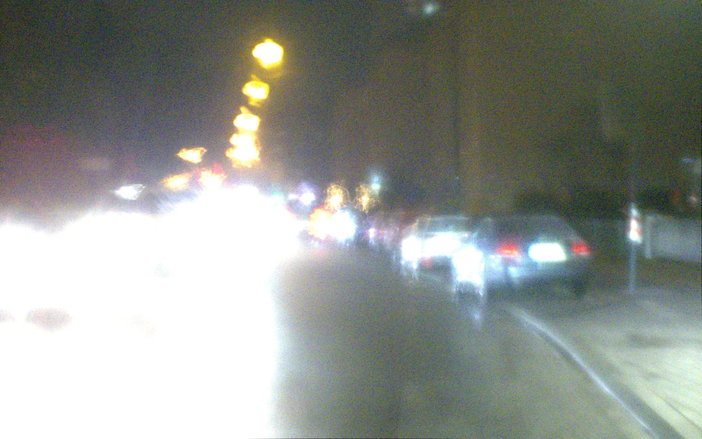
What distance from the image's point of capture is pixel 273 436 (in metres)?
8.40

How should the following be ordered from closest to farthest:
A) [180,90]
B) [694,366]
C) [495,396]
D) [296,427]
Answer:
1. [296,427]
2. [495,396]
3. [694,366]
4. [180,90]

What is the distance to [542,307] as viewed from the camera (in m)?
21.2

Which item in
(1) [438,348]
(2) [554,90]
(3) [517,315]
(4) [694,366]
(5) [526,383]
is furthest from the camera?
(2) [554,90]

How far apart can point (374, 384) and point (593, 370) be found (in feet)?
7.66

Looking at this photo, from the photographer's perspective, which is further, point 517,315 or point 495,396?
point 517,315

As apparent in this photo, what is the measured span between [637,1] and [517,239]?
50043 millimetres

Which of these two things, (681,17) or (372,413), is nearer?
(372,413)

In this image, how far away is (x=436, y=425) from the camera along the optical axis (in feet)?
29.1

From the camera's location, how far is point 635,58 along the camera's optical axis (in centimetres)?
6822

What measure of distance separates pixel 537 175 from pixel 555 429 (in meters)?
60.2

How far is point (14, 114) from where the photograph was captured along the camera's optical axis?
164 ft

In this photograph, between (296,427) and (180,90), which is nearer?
(296,427)

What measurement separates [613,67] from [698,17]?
5364 mm

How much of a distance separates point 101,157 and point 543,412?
3700 cm

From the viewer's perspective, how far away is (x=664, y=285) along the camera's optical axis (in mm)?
20383

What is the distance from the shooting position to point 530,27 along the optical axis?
6806cm

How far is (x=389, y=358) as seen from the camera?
42.7 feet

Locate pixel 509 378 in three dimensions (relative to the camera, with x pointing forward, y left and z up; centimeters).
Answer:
(1152, -148, -149)

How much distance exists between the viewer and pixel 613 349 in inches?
555

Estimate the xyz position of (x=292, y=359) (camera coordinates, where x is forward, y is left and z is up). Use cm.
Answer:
(1258, 56, -144)

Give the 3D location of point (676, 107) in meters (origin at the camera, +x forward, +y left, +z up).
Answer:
(68.27, -17.89, 5.85)

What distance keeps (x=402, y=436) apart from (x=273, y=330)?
8.12m
